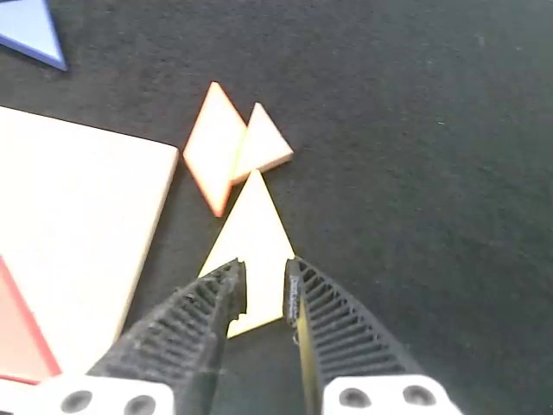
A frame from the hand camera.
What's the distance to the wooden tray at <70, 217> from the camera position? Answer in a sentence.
Seen from the camera, the wooden tray at <70, 217> lies at a depth of 6.8 inches.
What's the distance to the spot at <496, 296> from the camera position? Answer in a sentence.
Seen from the camera, the spot at <496, 296> lies at a depth of 7.3 inches.
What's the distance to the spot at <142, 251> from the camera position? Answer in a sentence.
Seen from the camera, the spot at <142, 251> lies at a depth of 6.6 inches.
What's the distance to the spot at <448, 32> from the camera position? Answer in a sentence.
Seen from the camera, the spot at <448, 32> lies at a depth of 9.4 inches.
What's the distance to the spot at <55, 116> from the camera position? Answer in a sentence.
Seen from the camera, the spot at <55, 116> lies at a depth of 7.5 inches.
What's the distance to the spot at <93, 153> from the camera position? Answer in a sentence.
Seen from the camera, the spot at <93, 153> lies at a depth of 7.1 inches.
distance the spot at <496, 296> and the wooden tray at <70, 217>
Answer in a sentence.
As the crow flies, the spot at <496, 296> to the wooden tray at <70, 217> is 7.7 inches.
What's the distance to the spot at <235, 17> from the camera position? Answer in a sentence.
The picture puts the spot at <235, 17> at a depth of 8.8 inches.
